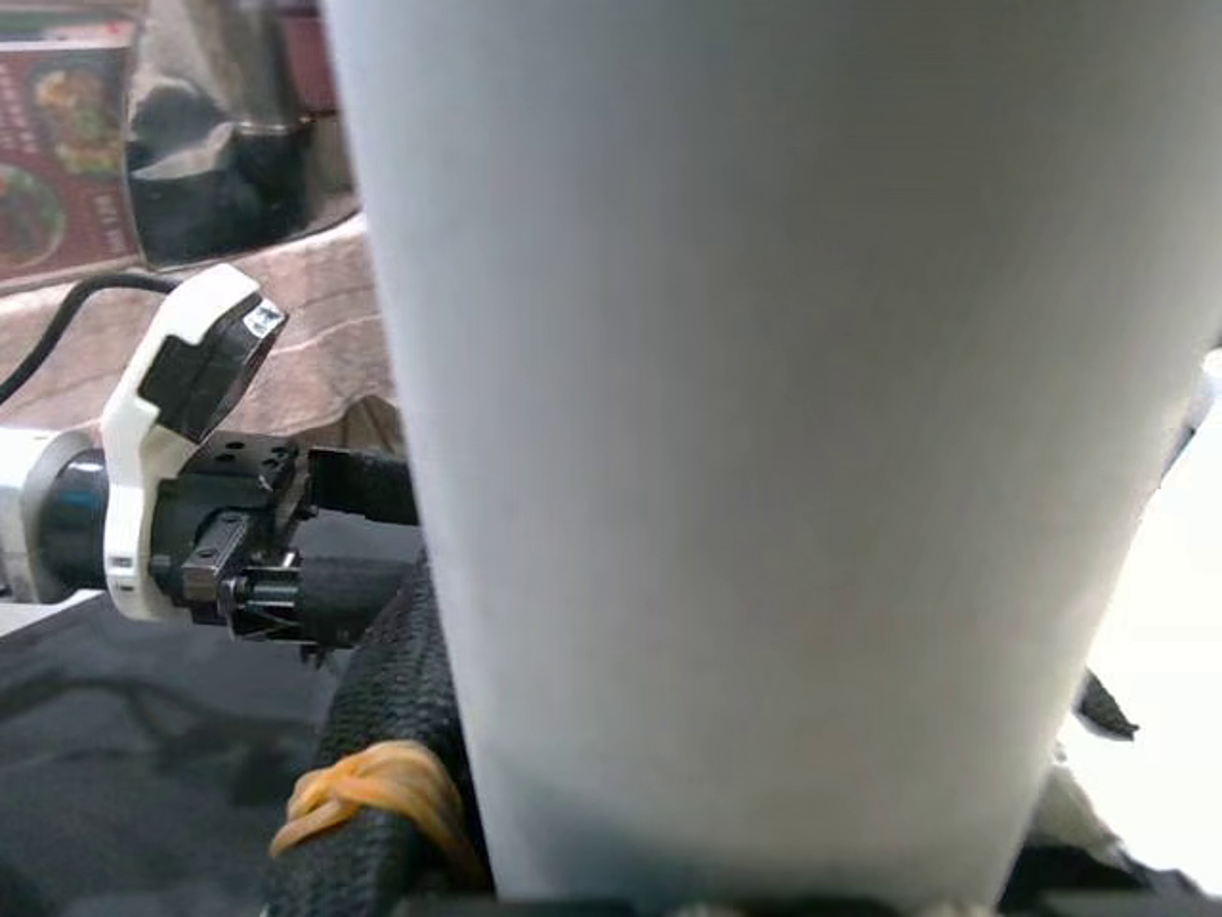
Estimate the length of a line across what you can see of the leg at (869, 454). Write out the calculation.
True size ~ 5.1 cm
Edges: (411, 454), (1165, 454)
Apparent size = 1165 - 411 = 754 px
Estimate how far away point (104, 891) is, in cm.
22.5
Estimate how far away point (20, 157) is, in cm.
51.5
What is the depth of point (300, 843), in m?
0.063
